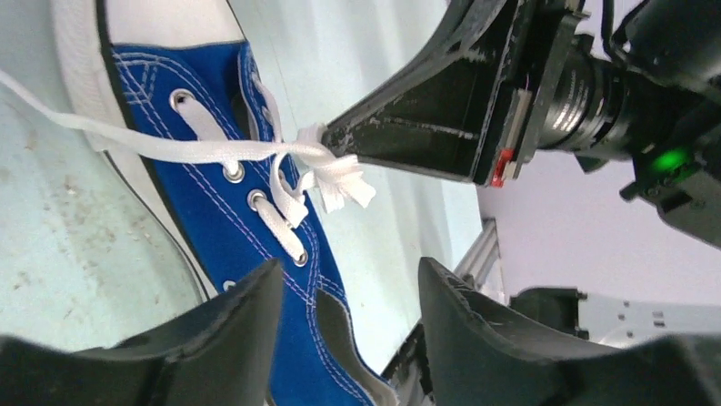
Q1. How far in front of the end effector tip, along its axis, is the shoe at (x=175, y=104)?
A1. around 1.9 inches

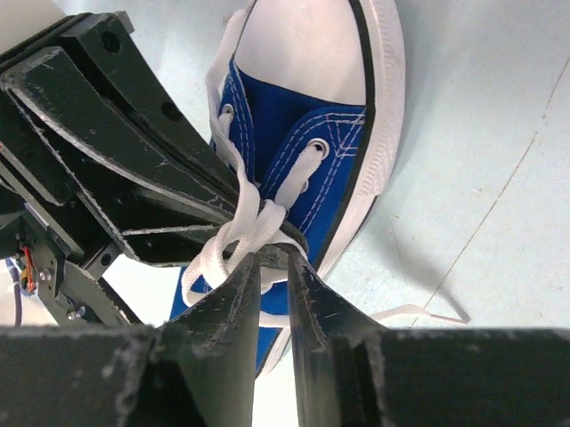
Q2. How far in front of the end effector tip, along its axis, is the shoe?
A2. around 2.4 inches

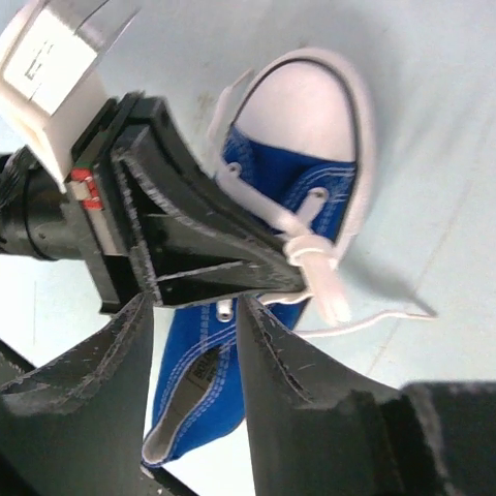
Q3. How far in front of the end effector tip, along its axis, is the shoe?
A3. around 4.2 inches

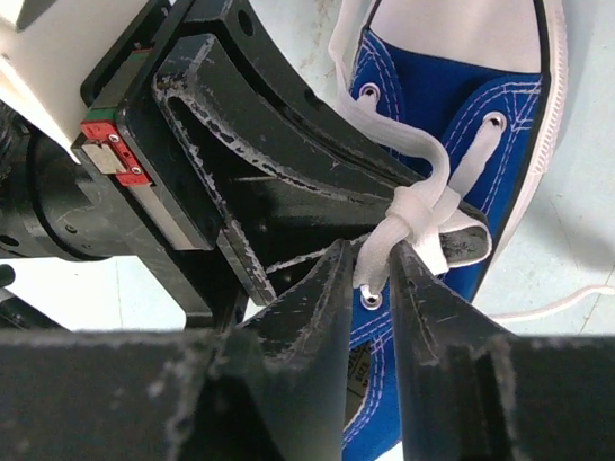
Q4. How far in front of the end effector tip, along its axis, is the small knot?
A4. around 0.5 inches

